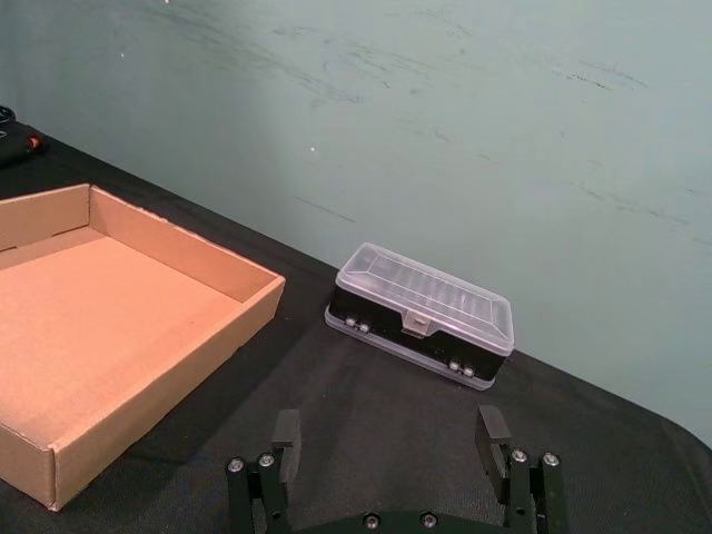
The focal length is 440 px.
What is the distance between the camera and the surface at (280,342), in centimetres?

~34.0 cm

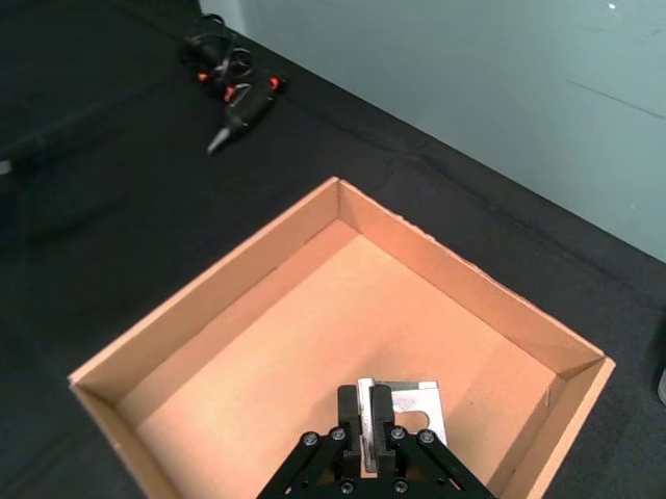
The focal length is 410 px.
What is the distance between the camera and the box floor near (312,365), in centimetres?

~25.0 cm

